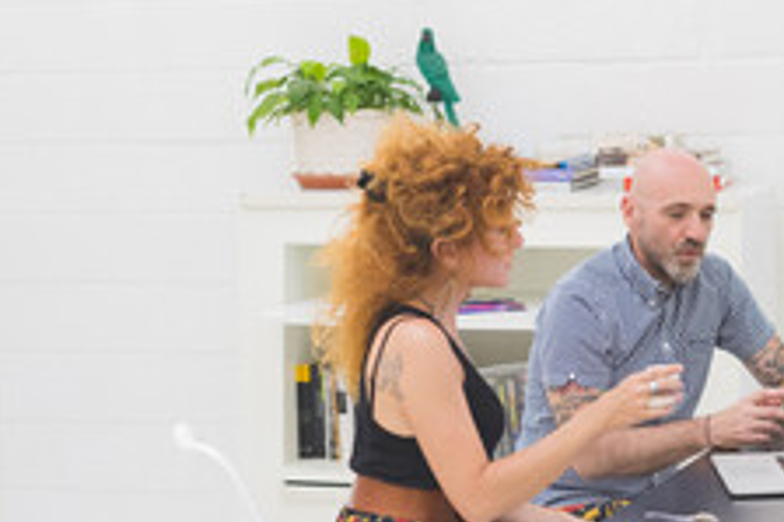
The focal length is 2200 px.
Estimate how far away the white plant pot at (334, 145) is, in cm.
543.8
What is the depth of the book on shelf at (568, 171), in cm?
525.8
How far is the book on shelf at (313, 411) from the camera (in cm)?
548.8
